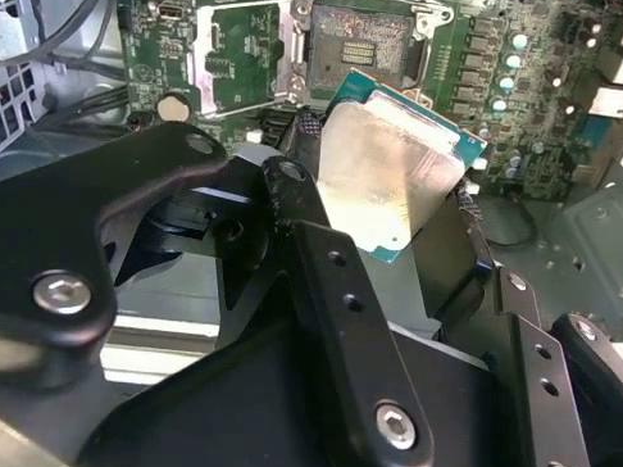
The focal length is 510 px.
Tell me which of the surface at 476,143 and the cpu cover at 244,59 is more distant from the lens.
The cpu cover at 244,59 lies farther out.
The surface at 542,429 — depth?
About 2.9 in from the camera.
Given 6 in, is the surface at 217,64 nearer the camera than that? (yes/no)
no
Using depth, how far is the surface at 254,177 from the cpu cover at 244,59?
Best guess: 8.5 in.
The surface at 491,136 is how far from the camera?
That's 12.7 in.
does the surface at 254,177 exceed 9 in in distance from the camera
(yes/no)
no
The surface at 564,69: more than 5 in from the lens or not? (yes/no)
yes
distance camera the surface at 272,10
Its depth is about 11.4 in.
